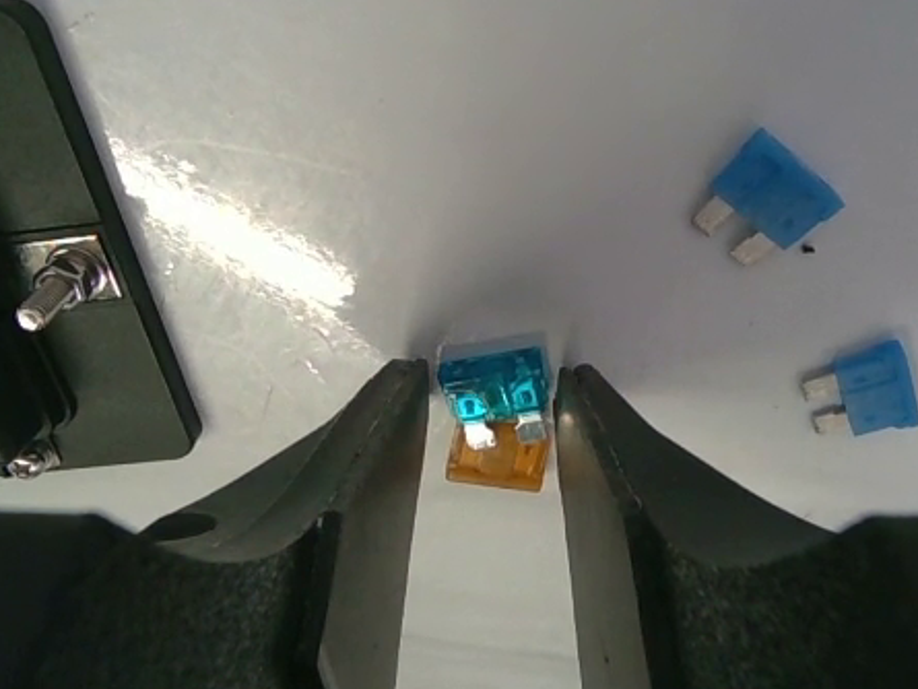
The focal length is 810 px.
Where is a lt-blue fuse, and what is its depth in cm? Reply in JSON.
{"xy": [867, 386], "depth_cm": 15.0}
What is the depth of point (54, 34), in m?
0.121
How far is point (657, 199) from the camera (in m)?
0.134
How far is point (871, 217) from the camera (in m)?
0.136
